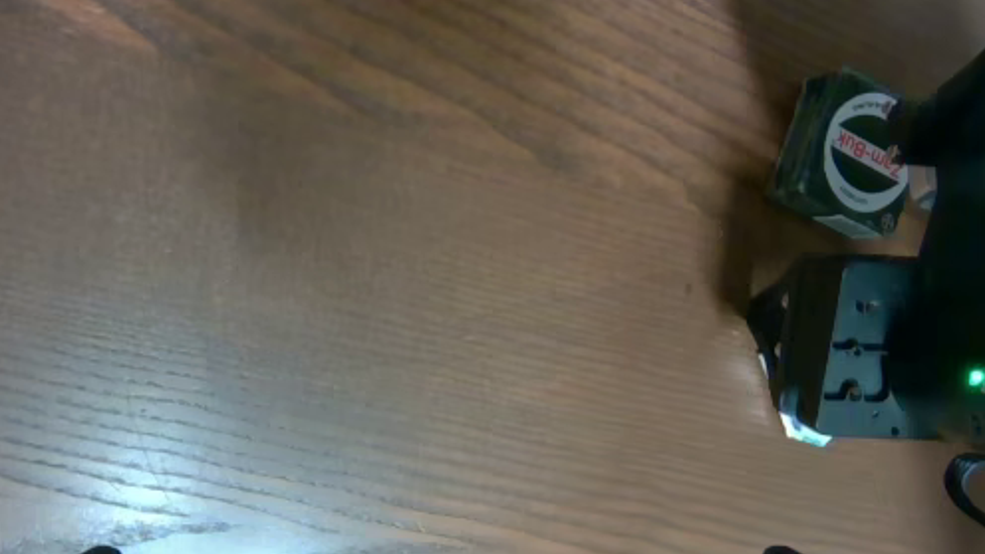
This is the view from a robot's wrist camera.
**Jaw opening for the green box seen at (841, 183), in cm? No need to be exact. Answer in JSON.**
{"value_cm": 6}

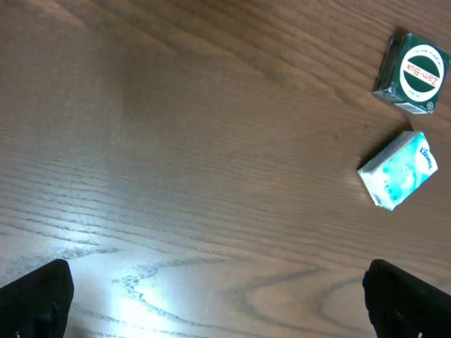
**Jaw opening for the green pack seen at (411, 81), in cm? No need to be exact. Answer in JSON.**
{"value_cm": 7}

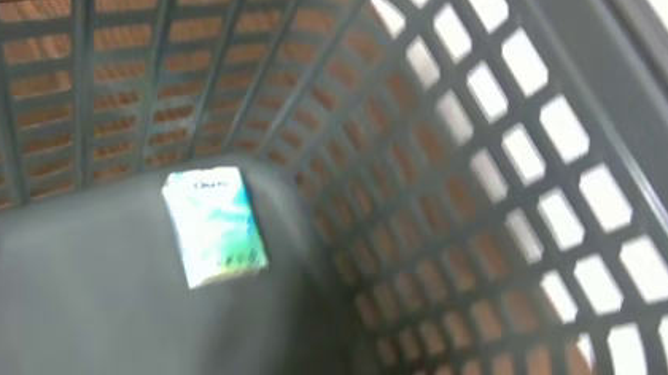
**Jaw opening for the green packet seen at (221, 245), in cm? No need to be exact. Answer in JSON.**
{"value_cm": 5}

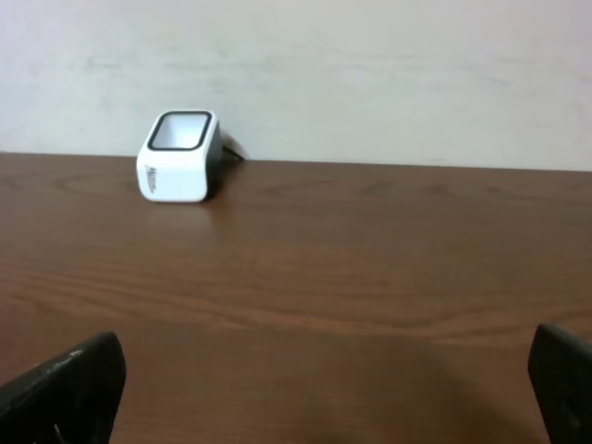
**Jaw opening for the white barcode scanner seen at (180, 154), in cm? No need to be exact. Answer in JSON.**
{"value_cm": 10}

